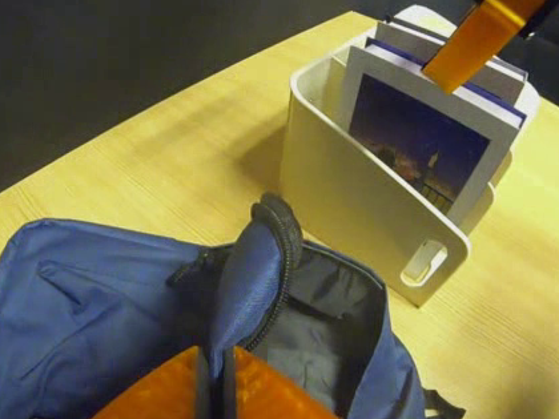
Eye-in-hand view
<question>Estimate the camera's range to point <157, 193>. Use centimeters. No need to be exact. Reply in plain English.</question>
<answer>The distance between the lens and point <157, 193> is 52 centimeters.</answer>
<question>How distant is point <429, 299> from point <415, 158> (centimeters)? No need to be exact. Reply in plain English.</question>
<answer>The 3D distance between point <415, 158> and point <429, 299> comes to 20 centimeters.</answer>
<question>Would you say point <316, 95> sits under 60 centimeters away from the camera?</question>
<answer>Yep</answer>
